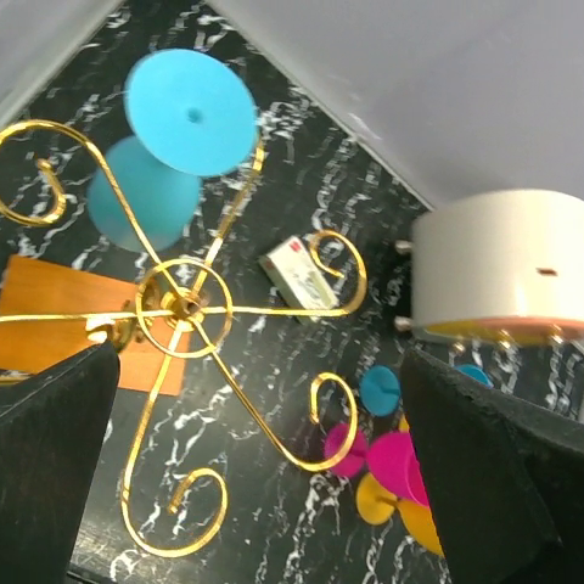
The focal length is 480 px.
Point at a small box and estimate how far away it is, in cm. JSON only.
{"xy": [288, 264], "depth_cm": 64.2}
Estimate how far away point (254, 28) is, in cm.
70.1
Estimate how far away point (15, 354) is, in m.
0.49
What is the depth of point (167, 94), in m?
0.26
